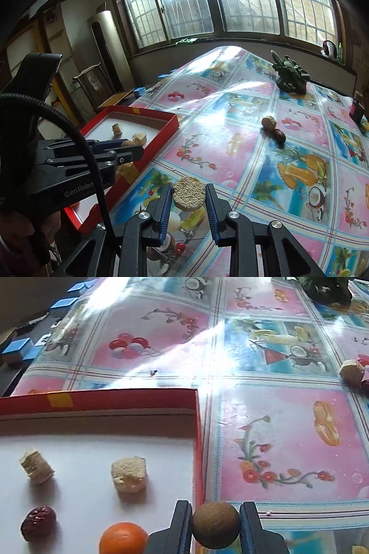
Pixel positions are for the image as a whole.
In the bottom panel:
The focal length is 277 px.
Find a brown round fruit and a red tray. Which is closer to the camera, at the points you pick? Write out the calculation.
Brown round fruit: pixel (216, 530), depth ≈ 10.6 cm
Red tray: pixel (74, 398), depth ≈ 22.0 cm
Depths: 10.6 < 22.0
Closer: brown round fruit
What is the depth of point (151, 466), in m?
0.21
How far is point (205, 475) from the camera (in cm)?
20.9
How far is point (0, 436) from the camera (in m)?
0.22
